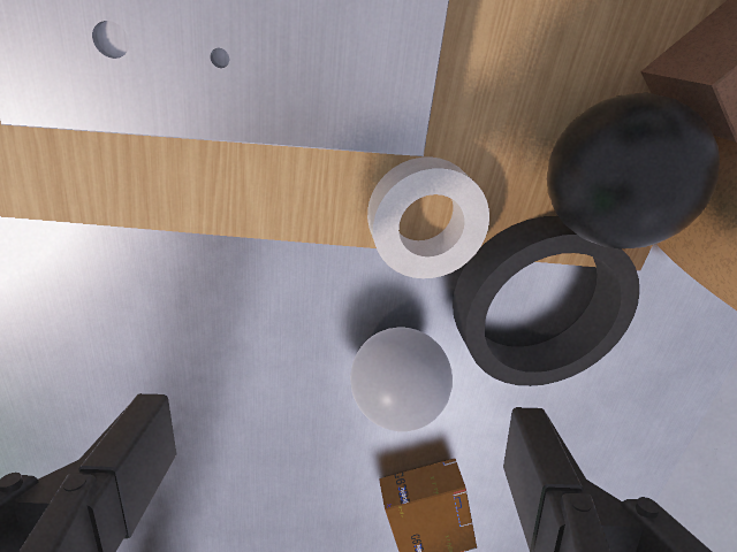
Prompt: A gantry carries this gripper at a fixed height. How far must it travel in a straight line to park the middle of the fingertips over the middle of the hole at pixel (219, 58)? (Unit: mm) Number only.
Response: 103

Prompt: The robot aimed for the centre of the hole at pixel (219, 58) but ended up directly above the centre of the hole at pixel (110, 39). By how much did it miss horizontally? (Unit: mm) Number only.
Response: 36

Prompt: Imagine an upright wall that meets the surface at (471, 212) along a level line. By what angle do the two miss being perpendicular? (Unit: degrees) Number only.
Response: 0

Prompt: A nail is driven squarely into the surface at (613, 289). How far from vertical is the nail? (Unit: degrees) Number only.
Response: 90

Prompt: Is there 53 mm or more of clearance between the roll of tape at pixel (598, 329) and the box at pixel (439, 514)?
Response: yes

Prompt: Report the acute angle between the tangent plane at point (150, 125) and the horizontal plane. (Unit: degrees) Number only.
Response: 0

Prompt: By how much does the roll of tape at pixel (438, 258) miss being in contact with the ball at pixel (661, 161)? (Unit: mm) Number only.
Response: 28

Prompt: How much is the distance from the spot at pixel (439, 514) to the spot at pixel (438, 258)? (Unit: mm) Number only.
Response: 194

